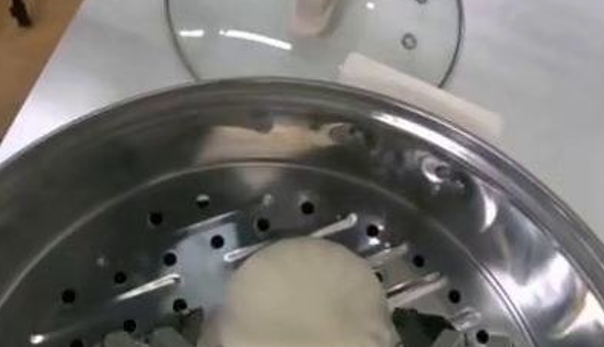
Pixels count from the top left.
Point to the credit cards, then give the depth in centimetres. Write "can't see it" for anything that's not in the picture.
can't see it
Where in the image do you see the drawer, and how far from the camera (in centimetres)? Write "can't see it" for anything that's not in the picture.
can't see it
